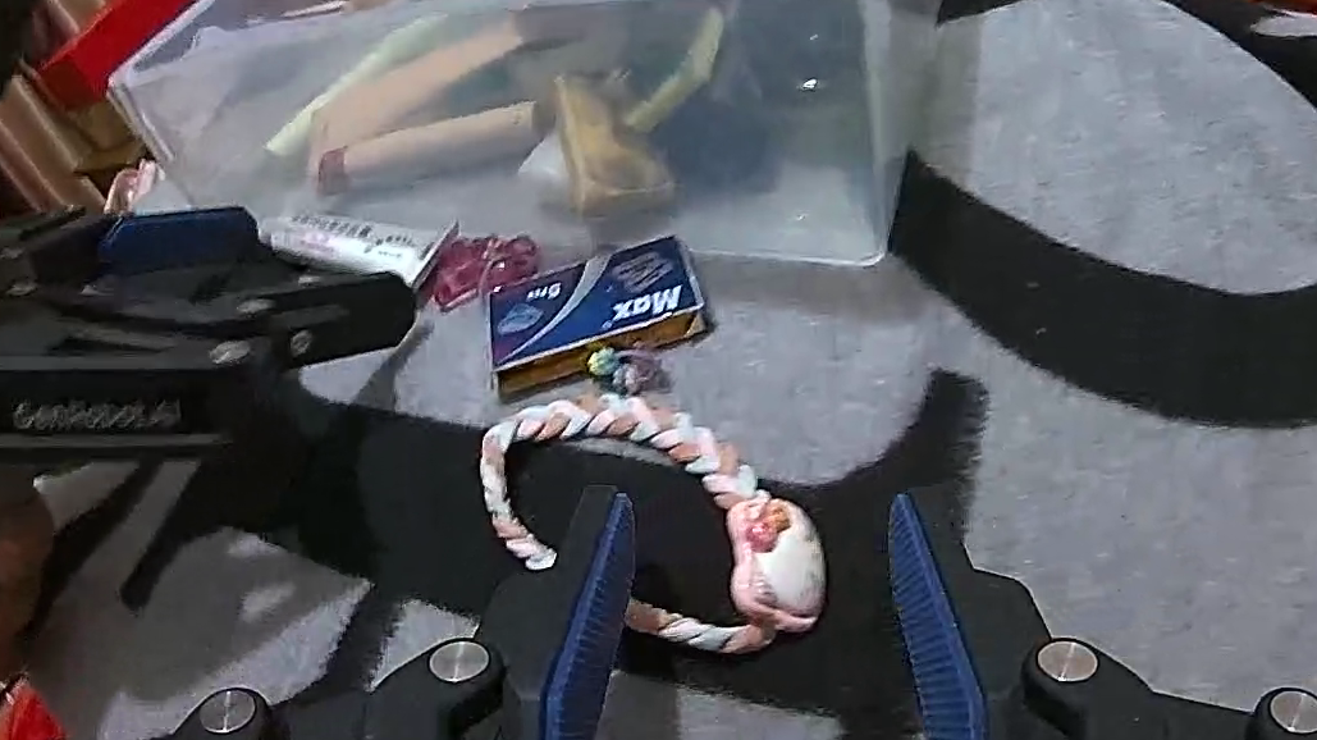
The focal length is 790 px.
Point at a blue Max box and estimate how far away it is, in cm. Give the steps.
Location: (598, 300)
Endpoints: (491, 349), (698, 283)
Span in the image = sqrt((698 - 491)**2 + (349 - 283)**2) = 217 px
Physical span ~ 4.8 cm
Depth = focal length * physical span / span in the image = 790 * 4.8 / 217 = 17.5 cm
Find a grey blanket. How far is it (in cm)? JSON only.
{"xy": [1217, 289], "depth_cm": 15.3}
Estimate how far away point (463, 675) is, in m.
0.073
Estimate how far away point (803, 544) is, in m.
0.120
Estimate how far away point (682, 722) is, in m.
0.115
